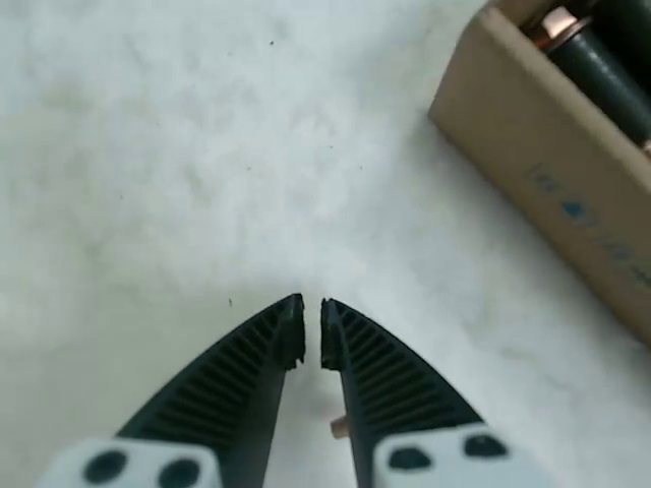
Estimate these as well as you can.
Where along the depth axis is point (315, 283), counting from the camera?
14.5 centimetres.

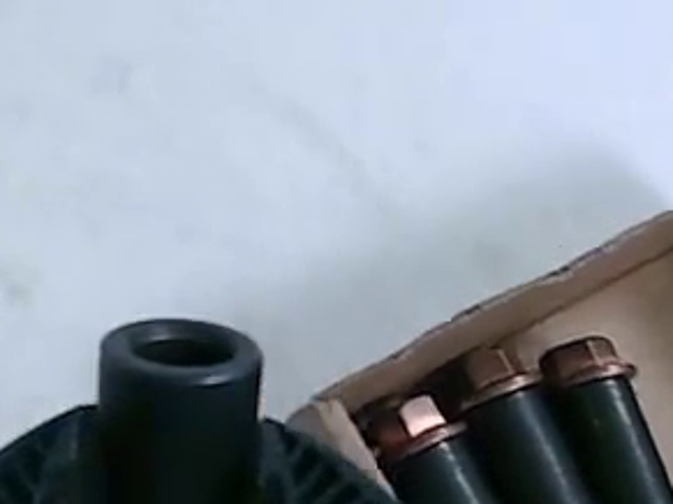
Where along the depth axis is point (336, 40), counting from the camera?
26.5 centimetres.

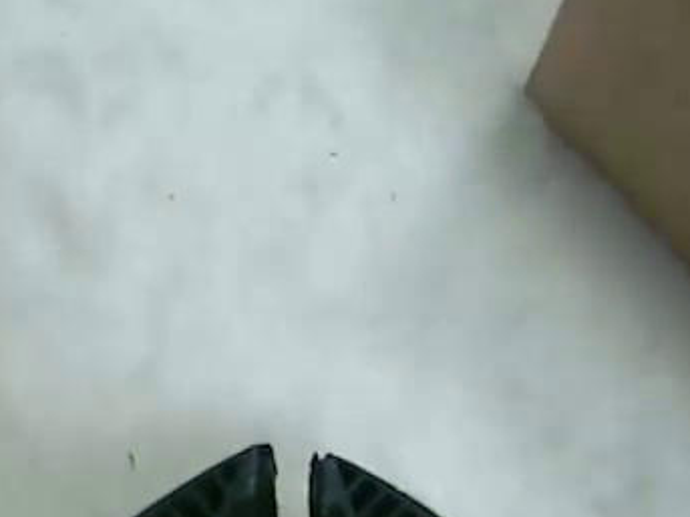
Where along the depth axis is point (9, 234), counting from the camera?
15.2 centimetres.

